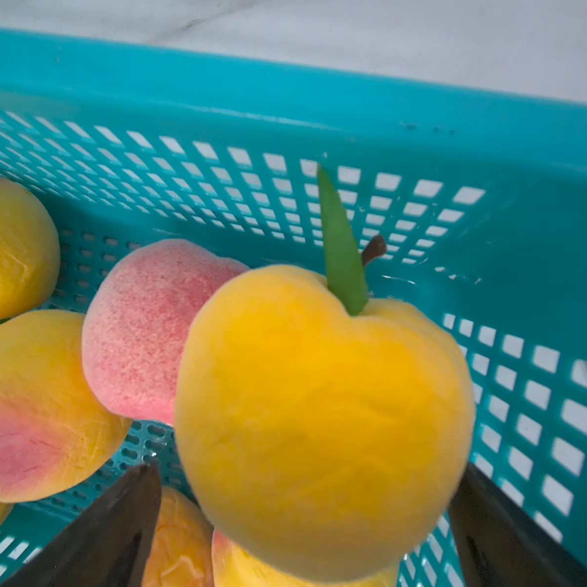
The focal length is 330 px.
For a 10 cm opening, is the yellow-orange round toy peach seen at (x=320, y=419) narrow enough? Yes
What's the depth of the yellow-orange round toy peach seen at (x=320, y=419) in this frame? No need to be exact. Close to 7 cm.
